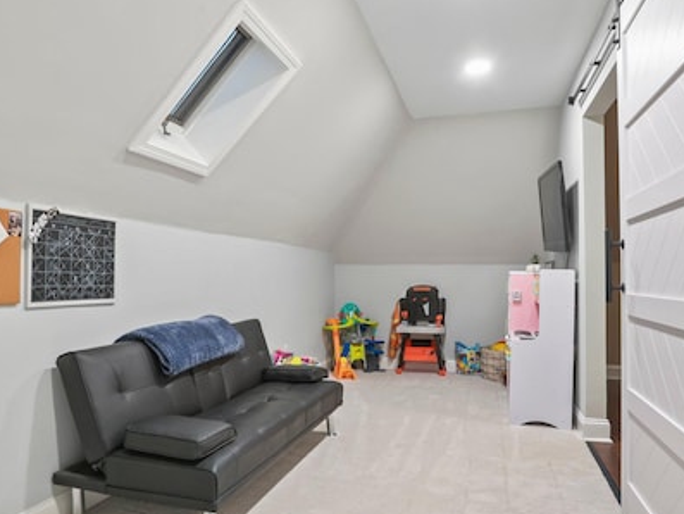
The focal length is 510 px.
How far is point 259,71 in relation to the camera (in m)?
3.27

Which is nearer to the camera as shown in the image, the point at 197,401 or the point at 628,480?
the point at 628,480

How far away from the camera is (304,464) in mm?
3185

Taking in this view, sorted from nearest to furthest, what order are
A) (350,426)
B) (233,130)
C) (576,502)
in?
(576,502) < (233,130) < (350,426)

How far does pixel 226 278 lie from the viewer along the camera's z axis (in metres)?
4.06

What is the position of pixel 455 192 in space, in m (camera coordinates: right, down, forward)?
(1.31, -0.74, 5.98)

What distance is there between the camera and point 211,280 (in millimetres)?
3831

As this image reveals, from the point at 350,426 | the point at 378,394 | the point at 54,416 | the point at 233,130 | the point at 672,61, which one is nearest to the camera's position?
the point at 672,61

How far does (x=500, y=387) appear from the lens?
563cm

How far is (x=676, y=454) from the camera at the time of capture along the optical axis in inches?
72.9

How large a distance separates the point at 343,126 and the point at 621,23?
226cm

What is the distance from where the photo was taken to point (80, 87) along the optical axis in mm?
2122

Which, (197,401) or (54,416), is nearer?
(54,416)

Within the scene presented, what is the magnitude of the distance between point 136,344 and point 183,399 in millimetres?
418

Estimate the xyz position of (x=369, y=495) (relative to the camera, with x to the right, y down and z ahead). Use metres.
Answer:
(0.15, 1.31, 2.75)

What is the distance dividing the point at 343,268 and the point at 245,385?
364cm

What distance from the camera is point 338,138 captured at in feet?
14.7

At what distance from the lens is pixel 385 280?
6.88m

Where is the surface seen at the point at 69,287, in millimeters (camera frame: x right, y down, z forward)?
(-1360, 152, 2453)

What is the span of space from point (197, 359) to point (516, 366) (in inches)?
106

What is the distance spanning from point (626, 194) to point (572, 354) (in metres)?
2.12

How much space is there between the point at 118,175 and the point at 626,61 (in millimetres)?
2575

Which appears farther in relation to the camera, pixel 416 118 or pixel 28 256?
pixel 416 118
